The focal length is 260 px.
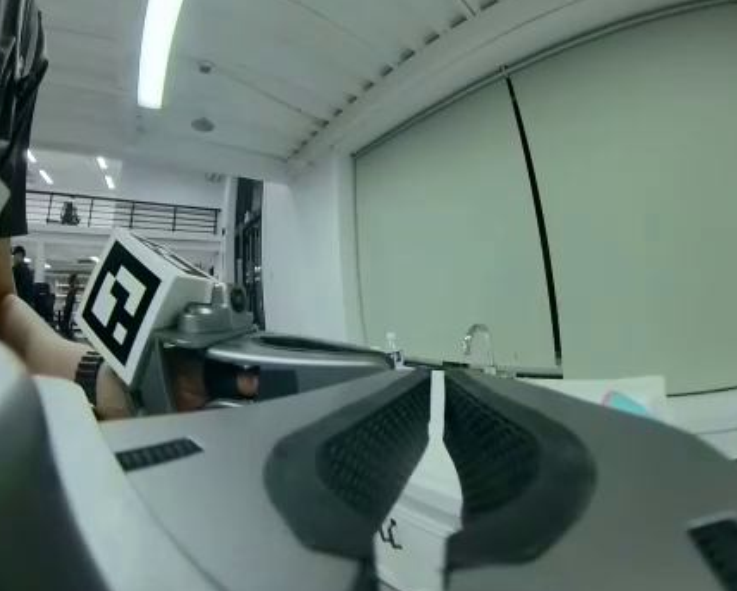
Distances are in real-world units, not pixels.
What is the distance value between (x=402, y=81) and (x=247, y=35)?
4.123 ft

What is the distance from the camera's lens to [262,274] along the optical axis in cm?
457.4

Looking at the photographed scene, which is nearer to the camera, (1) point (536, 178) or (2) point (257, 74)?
(1) point (536, 178)

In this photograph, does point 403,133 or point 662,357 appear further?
point 403,133

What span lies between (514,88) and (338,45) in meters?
1.37

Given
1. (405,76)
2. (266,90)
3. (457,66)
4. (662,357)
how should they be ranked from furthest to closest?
1. (266,90)
2. (405,76)
3. (457,66)
4. (662,357)

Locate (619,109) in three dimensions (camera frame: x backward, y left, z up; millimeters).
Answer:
(-755, -1340, 978)

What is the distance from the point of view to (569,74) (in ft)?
2.96

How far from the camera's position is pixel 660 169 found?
2.249 feet

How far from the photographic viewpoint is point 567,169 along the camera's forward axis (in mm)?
1084

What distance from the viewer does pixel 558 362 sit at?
52.08 inches

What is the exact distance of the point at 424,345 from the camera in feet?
7.00

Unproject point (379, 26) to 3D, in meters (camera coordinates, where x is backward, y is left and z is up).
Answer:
(-1.251, 0.034, 1.861)

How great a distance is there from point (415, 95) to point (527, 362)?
2.17m

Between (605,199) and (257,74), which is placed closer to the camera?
(605,199)

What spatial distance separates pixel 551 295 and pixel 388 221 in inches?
59.96

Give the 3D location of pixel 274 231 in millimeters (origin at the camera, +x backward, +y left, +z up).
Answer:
(-4024, 1498, 951)

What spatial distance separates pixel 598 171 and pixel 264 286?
4736 millimetres

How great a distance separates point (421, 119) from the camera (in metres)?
1.86

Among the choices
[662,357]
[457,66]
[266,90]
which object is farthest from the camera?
[266,90]

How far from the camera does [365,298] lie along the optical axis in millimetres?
2661

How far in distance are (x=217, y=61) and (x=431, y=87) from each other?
69.96 inches

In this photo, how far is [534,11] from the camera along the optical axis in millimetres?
743
